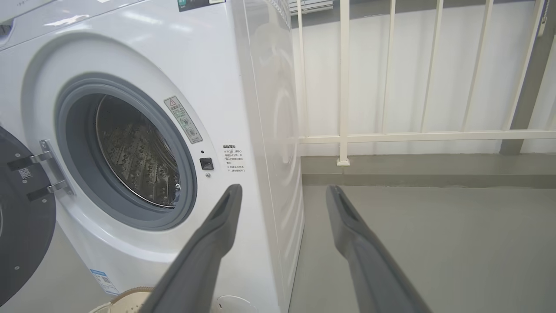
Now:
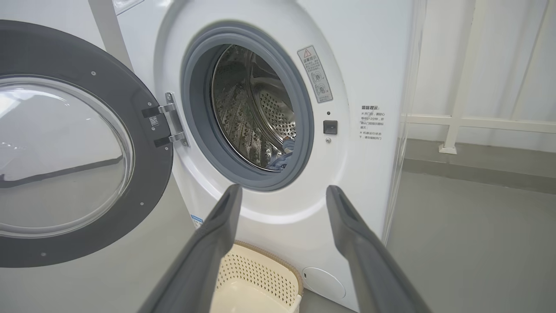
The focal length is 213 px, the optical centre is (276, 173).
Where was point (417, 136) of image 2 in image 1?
[320, 153]
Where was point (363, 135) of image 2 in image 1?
[231, 169]
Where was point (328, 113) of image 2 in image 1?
[202, 151]
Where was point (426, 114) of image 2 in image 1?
[323, 135]
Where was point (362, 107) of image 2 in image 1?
[223, 146]
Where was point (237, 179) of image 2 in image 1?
[133, 222]
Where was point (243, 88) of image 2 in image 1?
[142, 125]
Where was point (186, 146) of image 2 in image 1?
[72, 194]
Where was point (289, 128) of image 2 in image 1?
hidden
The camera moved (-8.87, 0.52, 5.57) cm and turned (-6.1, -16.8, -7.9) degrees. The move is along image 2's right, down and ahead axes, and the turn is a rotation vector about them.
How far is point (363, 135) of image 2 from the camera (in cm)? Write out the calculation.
Match in image 1: (231, 169)
Lens distortion: small
With the camera's turn undone = (231, 169) rotated by (6.1, 16.8, 7.9) degrees = (296, 145)
Shift in x = 296 - 363 = -67 px
Pixels from centre = 296 - 276 = 20 px
Depth = (focal length * move right - pixels from centre * move ahead) / shift = (213 * (-8.87) - 20 * 5.57) / (-67) = (-1889.31 - 111.4) / (-67) = -2000.71 / (-67) = 29.9 cm
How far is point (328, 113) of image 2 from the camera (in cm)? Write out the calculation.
Match in image 1: (202, 151)
Lens distortion: small
With the camera's turn undone = (202, 151) rotated by (6.1, 16.8, 7.9) degrees = (271, 124)
Shift in x = 271 - 328 = -57 px
Pixels from centre = 271 - 276 = -5 px
Depth = (focal length * move right - pixels from centre * move ahead) / shift = (213 * (-8.87) - (-5) * 5.57) / (-57) = (-1889.31 - (-27.85)) / (-57) = -1861.46 / (-57) = 32.7 cm
